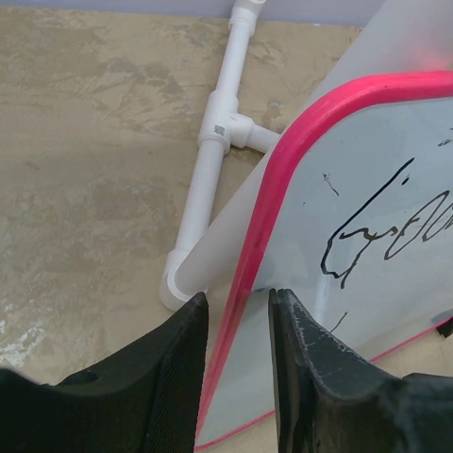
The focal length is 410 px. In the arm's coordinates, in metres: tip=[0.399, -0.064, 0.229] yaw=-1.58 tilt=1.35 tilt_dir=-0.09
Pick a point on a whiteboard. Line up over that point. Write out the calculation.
Whiteboard: at (439, 170)
Where the gripper would land: (245, 296)
Offset right in the picture ≈ 0.054 m
Offset up in the picture ≈ 0.037 m
Picture right, in the arm's axes = (cos(yaw), sin(yaw)) = (cos(-1.58), sin(-1.58)) = (-0.009, -1.000)
Picture up, in the arm's axes = (-sin(yaw), cos(yaw)) = (1.000, -0.009)
Move = offset right × picture right + offset up × picture up = 0.054 × (-0.009, -1.000) + 0.037 × (1.000, -0.009) = (0.037, -0.054) m
Goal = tip + move = (0.399, -0.064) + (0.037, -0.054) = (0.436, -0.118) m
Distance to move = √(0.037² + (-0.054)²) = 0.065 m
Already lined up (within 0.02 m)? 0.065 ≥ 0.02, so no
